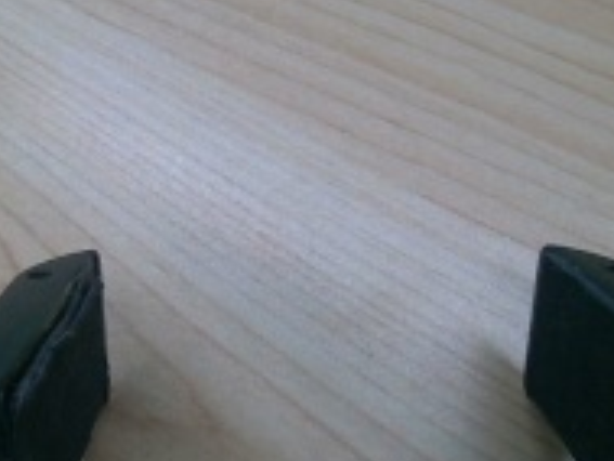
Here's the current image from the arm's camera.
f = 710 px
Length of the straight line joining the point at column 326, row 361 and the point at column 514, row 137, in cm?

5.8 centimeters

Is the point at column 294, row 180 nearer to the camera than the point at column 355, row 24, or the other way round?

the point at column 294, row 180

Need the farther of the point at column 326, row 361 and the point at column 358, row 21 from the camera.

the point at column 358, row 21

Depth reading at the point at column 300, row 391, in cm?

10.7 centimeters

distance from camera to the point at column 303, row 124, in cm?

13.4 centimeters

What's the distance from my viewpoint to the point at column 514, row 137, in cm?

13.5 centimeters

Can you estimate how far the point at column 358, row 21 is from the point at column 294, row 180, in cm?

4.3 centimeters

